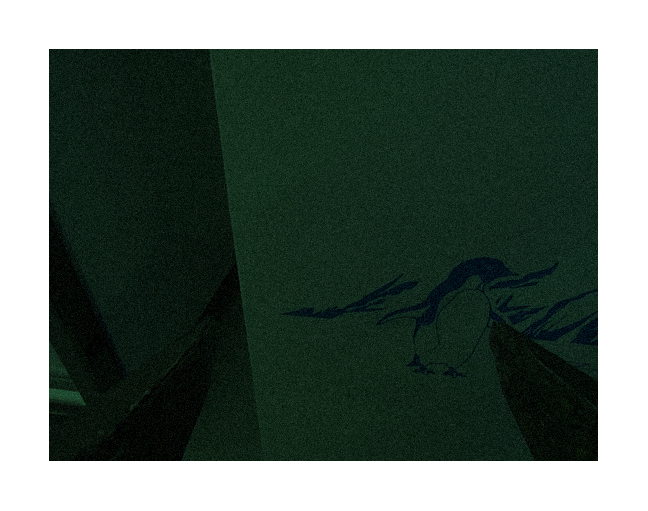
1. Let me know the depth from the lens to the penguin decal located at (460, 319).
The penguin decal located at (460, 319) sits 27.6 centimetres from the camera.
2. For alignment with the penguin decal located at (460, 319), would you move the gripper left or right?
To line up with the penguin decal located at (460, 319), the gripper must shift right.
